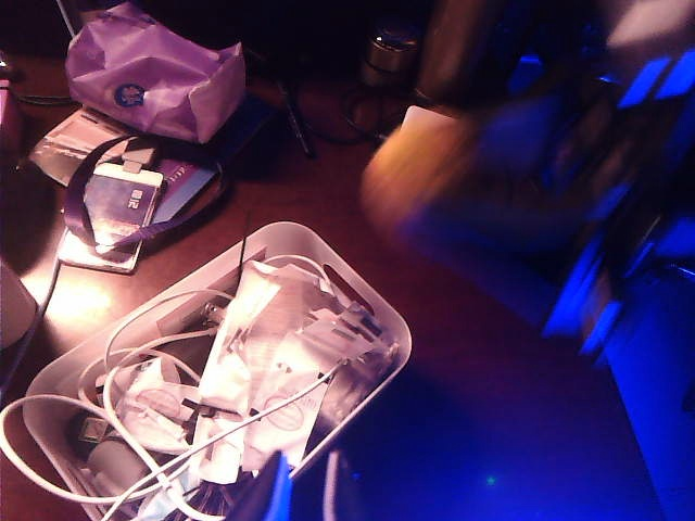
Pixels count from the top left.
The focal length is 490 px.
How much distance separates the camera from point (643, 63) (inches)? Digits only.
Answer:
6.8
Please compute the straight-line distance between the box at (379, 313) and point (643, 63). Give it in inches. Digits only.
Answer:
9.4
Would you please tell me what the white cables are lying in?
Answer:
The white cables are lying in the pale plastic bin, with some loops hanging over its edge.
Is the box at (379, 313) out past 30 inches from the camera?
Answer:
nope
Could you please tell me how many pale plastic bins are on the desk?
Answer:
There is one pale plastic bin on the desk.
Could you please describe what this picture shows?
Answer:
A dimly lit, cluttered wooden desk holds a pale plastic bin, a purple package and a badge-like card on a strap, with blurry shapes under blue light on the right.
